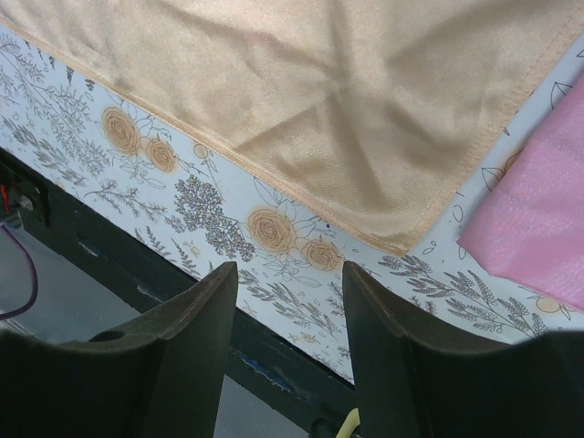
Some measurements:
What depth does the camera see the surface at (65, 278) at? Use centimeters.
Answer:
50.0 cm, roughly.
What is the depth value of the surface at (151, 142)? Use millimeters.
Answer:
The surface at (151, 142) sits about 278 mm away.
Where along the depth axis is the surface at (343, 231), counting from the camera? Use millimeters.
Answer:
It's 239 mm away.
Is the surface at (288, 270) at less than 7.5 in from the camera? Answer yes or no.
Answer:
No
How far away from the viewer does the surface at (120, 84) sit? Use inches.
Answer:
Maybe 10.3 in.
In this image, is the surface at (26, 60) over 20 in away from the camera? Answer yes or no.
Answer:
No
